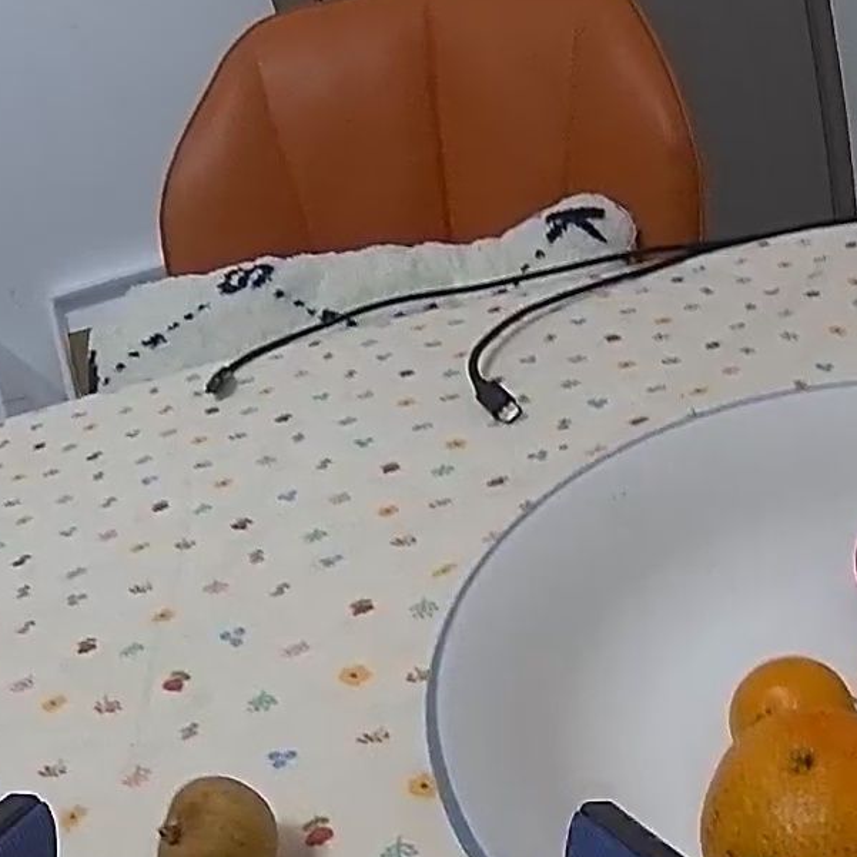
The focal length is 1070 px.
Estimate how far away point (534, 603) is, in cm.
22.9
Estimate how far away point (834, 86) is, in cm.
147.1
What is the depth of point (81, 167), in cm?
162.7
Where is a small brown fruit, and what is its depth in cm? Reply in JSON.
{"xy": [217, 842], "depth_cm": 20.9}
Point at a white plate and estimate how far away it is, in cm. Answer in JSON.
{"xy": [646, 504], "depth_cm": 25.0}
